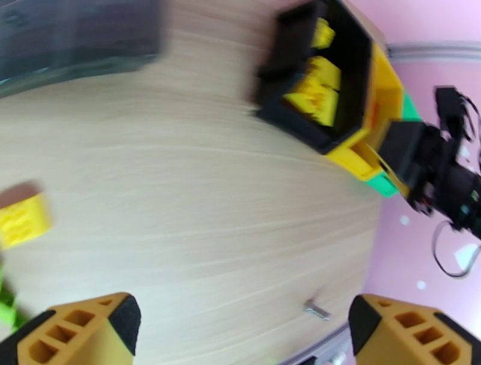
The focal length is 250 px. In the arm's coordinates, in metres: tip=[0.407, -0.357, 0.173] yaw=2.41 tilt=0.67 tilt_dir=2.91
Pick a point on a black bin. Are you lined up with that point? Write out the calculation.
Black bin: pixel (352, 72)
Going straight down, the gripper lands at: (143, 214)
Error right in the picture ≈ 0.250 m
Error up in the picture ≈ 0.166 m
Picture right, in the arm's axes = (cos(yaw), sin(yaw)) = (cos(2.41), sin(2.41)) = (-0.744, 0.668)
Picture up, in the arm's axes = (-sin(yaw), cos(yaw)) = (-0.668, -0.744)
Move = error right × picture right + error up × picture up = 0.250 × (-0.744, 0.668) + 0.166 × (-0.668, -0.744) = (-0.297, 0.043) m
New position = tip + move = (0.407, -0.357) + (-0.297, 0.043) = (0.110, -0.314) m
Length of the move = √((-0.297)² + 0.043²) = 0.300 m
Lined up (within 0.02 m)? 0.300 ≥ 0.02, so no
